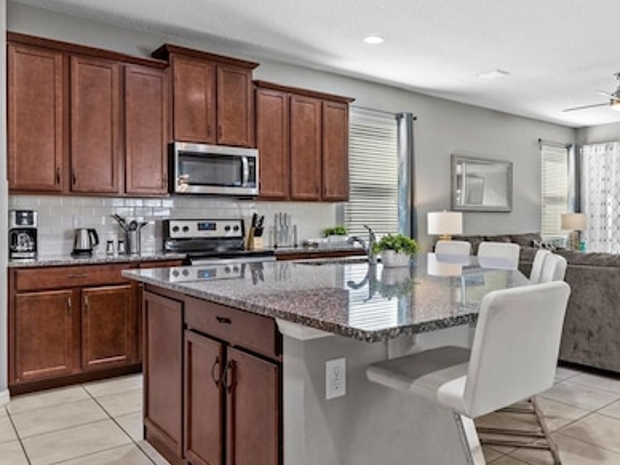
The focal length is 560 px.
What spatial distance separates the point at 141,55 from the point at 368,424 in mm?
3917

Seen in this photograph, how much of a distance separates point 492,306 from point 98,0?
3.84 m

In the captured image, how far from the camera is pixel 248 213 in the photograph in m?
5.34

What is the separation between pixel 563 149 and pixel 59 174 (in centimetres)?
749

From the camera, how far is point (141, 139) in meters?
4.46

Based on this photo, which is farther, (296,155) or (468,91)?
(468,91)

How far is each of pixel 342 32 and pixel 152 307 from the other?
2.89 metres

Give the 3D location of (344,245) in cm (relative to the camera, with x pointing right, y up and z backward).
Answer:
(34, -12, -540)

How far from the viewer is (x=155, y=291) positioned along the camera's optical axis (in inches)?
112

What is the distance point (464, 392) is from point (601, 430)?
1.95 meters

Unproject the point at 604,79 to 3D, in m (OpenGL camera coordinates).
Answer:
(3.24, 1.69, -5.78)

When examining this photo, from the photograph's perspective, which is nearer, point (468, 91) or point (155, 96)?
point (155, 96)

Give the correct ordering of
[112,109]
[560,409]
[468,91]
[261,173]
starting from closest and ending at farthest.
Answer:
1. [560,409]
2. [112,109]
3. [261,173]
4. [468,91]

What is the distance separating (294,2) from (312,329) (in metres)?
3.07

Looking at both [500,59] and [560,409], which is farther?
[500,59]

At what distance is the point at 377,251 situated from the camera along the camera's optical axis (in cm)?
306

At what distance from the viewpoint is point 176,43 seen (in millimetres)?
4996

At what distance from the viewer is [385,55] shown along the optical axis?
5.21 metres

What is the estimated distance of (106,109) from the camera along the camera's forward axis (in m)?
4.29

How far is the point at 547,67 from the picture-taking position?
17.9 feet

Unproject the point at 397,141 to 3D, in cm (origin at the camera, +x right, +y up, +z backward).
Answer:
(104, 109, -653)

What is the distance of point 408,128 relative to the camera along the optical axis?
6.44 meters

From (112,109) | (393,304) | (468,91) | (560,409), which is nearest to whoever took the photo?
(393,304)
